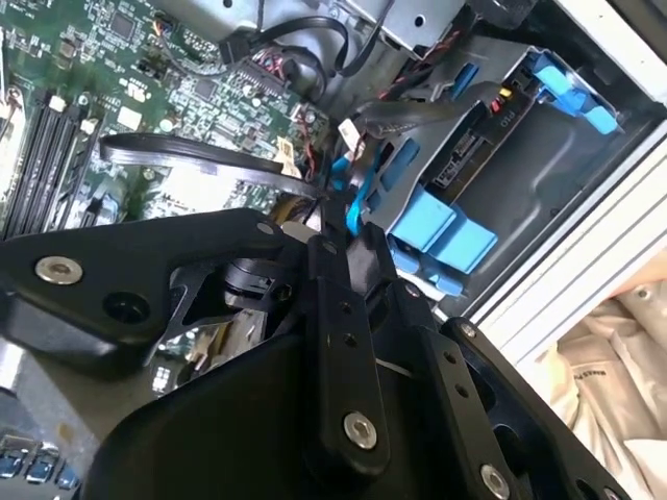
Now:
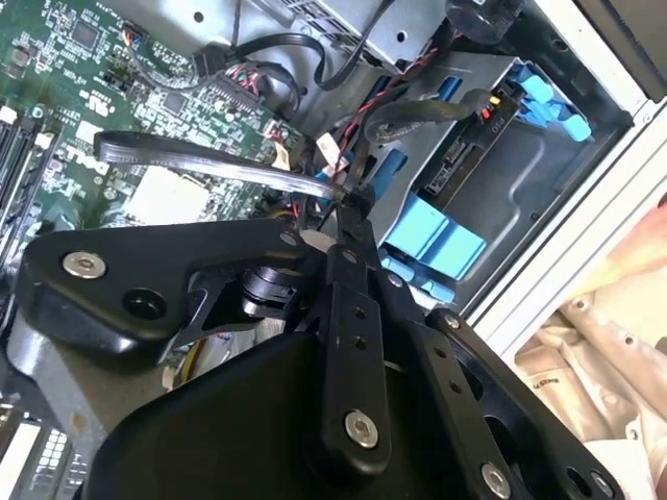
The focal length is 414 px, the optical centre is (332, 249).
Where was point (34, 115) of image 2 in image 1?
[81, 102]
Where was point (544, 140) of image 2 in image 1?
[574, 128]
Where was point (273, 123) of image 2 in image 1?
[299, 107]
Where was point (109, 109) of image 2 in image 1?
[146, 96]
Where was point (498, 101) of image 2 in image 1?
[509, 93]
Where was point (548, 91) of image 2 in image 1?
[566, 81]
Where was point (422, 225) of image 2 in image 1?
[428, 218]
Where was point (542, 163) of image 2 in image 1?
[569, 153]
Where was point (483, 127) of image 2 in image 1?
[492, 120]
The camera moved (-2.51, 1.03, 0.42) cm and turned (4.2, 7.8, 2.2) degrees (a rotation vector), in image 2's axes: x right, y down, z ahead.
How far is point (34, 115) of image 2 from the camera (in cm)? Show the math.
Match in image 1: (81, 102)
Lens distortion: small
With the camera's turn undone = (81, 102) rotated by (-4.2, -7.8, -2.2) degrees = (-2, 134)
Parallax in x = -2 − 34 = -36 px
Pixels from centre = -2 − 332 = -334 px
Depth = (focal length × move right − pixels from centre × move ahead) ÷ parallax = (414 × (-2.51) − (-334) × 0.42) ÷ (-36) = (-1039.14 − (-140.28)) ÷ (-36) = -898.86 ÷ (-36) = 25.0 cm
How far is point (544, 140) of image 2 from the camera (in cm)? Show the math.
Match in image 1: (574, 128)
Lens distortion: small
With the camera's turn undone = (574, 128) rotated by (-4.2, -7.8, -2.2) degrees = (496, 160)
Parallax in x = 496 − 544 = -48 px
Pixels from centre = 496 − 332 = 164 px
Depth = (focal length × move right − pixels from centre × move ahead) ÷ parallax = (414 × (-2.51) − 164 × 0.42) ÷ (-48) = (-1039.14 − 68.88) ÷ (-48) = -1108.02 ÷ (-48) = 23.1 cm
